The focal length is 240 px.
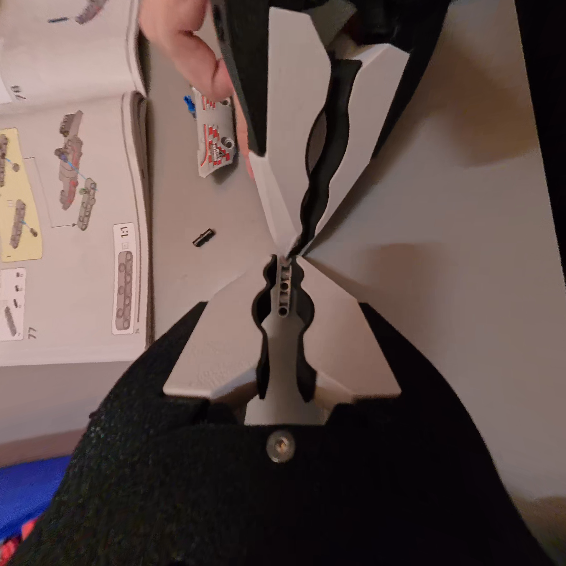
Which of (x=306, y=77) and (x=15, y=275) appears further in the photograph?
(x=15, y=275)

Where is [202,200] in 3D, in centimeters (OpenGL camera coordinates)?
(-5.8, 6.0, -17.2)

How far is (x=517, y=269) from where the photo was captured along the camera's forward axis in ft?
0.482

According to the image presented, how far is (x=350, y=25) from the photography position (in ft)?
0.321

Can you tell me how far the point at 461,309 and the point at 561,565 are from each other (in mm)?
146

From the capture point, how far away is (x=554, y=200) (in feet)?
0.509

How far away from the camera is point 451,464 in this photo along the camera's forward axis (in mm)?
51

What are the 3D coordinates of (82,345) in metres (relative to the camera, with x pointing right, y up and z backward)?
(-0.143, -0.045, -0.169)

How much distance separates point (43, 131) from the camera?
6.64 inches

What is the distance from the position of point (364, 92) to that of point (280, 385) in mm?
160

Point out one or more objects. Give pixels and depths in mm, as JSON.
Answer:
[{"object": "white table", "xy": [429, 214], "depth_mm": 155}, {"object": "black pin", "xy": [203, 237], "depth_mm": 164}, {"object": "open instruction booklet", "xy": [76, 183], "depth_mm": 172}]

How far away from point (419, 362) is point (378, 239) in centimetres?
10.2

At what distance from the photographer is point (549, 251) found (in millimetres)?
146

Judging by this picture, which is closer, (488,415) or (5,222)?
(488,415)

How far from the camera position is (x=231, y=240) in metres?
0.168

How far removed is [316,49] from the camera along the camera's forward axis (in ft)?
0.264

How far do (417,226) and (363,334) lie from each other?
0.110m

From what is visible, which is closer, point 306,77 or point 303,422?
point 306,77
